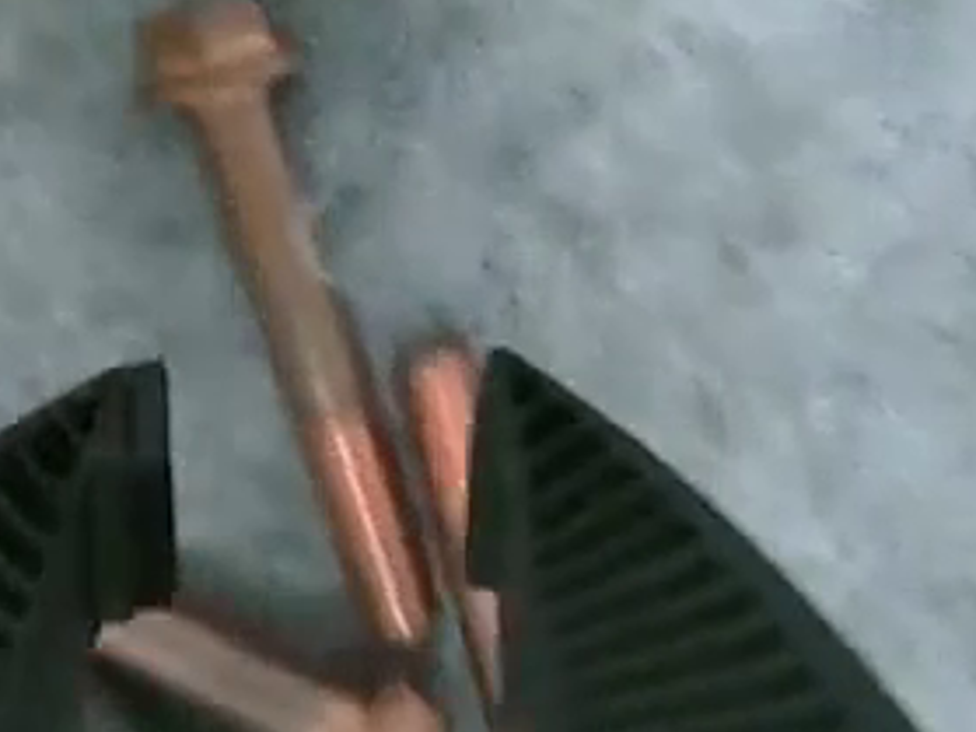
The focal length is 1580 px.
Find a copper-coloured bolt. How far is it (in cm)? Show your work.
Pixel: (211, 54)
Edges: (194, 2), (430, 587)
Apparent size = √((430 - 194)² + (587 - 2)²) = 631 px
Physical size ≈ 7.2 cm
Distance = focal length × physical size / apparent size = 1580 × 7.2 / 631 = 18.0 cm
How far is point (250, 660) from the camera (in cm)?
17.7
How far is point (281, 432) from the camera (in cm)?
18.6
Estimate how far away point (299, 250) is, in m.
0.179
